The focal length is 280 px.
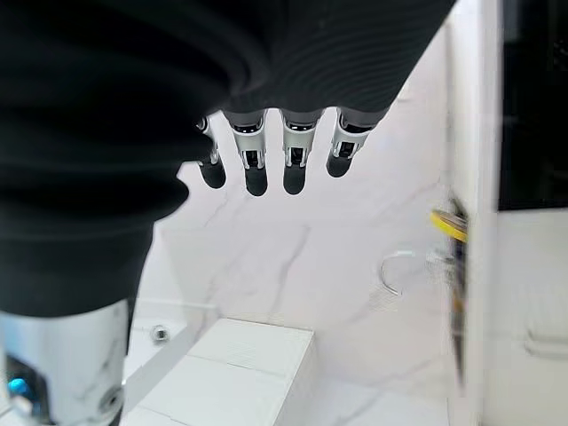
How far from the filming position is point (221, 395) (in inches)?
48.60

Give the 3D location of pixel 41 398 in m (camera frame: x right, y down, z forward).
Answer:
(-0.045, 0.033, 0.054)

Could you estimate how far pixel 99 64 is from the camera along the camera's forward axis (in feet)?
0.13

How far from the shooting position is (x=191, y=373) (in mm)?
1371

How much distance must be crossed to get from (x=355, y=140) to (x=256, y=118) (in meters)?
0.07

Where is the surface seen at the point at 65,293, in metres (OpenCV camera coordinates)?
(-0.039, 0.013, 0.053)

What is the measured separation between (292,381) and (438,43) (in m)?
1.52

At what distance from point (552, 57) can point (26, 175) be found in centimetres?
99.7

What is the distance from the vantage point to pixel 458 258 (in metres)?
0.94

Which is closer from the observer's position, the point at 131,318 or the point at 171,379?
the point at 131,318

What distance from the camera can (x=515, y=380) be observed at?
94.7cm

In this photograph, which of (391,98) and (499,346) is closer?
(391,98)

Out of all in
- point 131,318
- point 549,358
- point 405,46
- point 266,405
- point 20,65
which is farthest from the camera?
point 266,405

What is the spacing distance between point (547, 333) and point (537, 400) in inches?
11.01

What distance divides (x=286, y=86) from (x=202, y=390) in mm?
1462

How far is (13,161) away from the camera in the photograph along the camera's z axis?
0.04m

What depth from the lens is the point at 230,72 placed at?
0.05 metres

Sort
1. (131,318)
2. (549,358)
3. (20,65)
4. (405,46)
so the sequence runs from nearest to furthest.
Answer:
1. (20,65)
2. (405,46)
3. (131,318)
4. (549,358)

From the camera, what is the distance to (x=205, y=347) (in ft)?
5.01

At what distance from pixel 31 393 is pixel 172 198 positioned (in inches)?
1.82

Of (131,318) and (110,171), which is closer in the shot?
(110,171)

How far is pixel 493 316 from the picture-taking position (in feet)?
2.98

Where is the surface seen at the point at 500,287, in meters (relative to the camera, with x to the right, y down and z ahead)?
(0.705, 0.188, 0.873)
